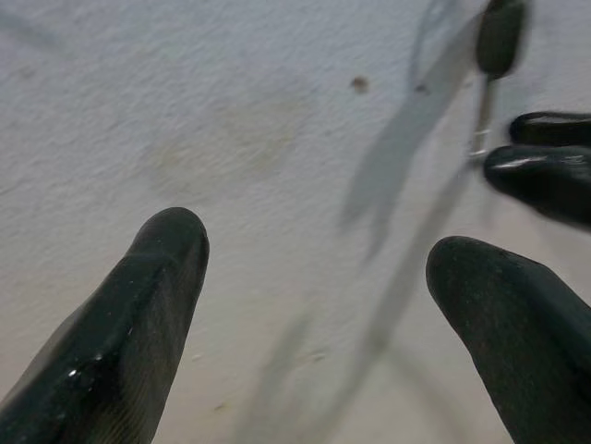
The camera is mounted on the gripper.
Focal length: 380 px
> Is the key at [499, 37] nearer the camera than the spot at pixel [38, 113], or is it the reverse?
the spot at pixel [38, 113]
